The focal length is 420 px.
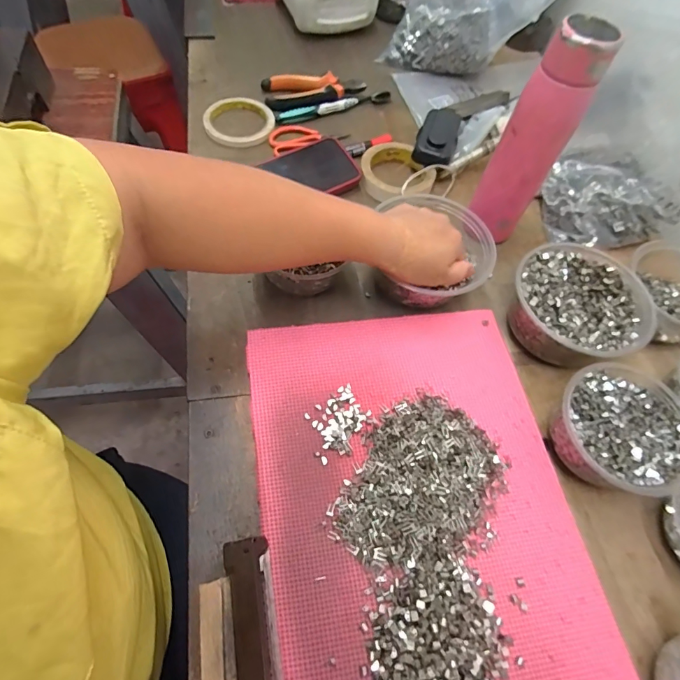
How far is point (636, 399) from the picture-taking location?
39.2 centimetres

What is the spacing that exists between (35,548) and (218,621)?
200 mm

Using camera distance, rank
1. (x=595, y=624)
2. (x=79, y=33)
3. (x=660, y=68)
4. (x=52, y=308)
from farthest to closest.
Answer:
(x=79, y=33) → (x=660, y=68) → (x=595, y=624) → (x=52, y=308)

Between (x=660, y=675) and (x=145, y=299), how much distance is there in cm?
77.7

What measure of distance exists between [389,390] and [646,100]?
17.31 inches

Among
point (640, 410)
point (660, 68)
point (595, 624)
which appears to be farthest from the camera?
point (660, 68)

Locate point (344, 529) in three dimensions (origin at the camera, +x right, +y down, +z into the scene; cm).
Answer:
(0.4, 15.7, 34.0)

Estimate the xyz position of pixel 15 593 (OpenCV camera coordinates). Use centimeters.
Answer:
(-13.4, 10.5, 16.3)

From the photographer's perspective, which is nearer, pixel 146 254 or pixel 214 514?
pixel 146 254

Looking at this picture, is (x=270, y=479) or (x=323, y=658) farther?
(x=270, y=479)

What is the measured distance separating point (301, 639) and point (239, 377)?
0.229 metres

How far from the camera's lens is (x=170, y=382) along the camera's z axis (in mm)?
962

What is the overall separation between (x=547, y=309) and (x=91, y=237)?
0.400 m

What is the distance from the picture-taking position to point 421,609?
0.309 m

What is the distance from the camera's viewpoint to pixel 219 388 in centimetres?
40.9

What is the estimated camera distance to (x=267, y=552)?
0.323m

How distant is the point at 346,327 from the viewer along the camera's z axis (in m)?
0.442

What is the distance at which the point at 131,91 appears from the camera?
103.8 centimetres

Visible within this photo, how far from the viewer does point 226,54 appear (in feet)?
2.173

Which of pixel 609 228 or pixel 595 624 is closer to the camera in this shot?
pixel 595 624

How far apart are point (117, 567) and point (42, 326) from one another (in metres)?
0.143

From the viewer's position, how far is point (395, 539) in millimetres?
333

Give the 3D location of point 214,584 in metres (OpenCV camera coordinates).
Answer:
(-0.102, 0.198, 0.326)
